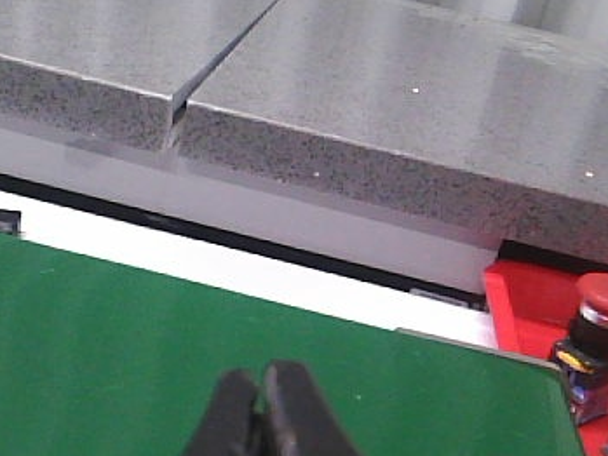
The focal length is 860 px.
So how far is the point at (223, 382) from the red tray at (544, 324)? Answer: 49.2 centimetres
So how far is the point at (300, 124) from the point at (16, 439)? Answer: 30.5 centimetres
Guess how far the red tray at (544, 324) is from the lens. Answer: 56.9 centimetres
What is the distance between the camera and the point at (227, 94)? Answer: 55.6 centimetres
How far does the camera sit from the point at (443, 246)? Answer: 56.2 centimetres
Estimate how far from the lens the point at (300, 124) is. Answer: 53.4 centimetres
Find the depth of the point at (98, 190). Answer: 57.7 centimetres
